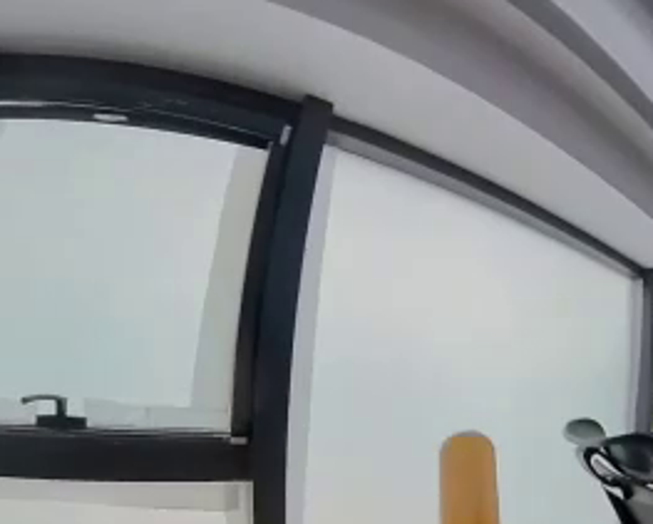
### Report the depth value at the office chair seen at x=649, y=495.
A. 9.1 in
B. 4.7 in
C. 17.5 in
C.

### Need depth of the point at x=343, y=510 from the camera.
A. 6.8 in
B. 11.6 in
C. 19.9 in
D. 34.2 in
D.

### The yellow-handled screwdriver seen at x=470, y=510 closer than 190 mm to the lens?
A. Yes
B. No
A.

